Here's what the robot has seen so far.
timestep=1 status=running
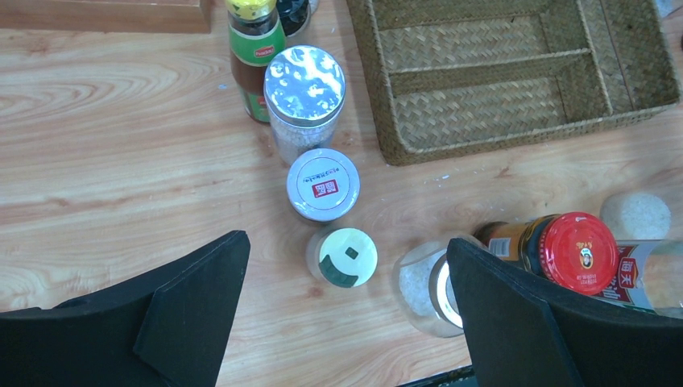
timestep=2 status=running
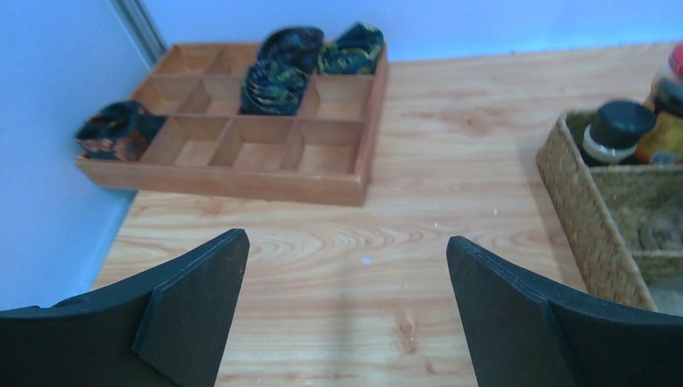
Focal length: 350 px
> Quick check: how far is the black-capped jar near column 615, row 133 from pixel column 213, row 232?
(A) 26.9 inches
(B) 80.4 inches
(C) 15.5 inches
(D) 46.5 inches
C
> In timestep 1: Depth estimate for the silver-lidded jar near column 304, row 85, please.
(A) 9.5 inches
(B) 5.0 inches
A
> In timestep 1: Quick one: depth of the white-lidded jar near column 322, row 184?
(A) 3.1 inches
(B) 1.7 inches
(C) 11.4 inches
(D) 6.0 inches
C
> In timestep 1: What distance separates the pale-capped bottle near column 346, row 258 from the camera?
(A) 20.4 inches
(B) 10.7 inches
B
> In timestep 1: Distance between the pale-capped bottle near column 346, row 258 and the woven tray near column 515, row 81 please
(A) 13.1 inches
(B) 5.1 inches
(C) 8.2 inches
A
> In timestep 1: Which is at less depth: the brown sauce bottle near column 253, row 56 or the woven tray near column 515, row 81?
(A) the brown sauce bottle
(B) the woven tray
A
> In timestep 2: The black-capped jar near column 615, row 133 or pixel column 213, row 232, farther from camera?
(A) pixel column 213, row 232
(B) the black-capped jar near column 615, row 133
A
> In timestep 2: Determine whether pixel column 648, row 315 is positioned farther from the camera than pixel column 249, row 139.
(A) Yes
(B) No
B
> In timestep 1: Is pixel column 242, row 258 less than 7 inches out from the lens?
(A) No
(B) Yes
B
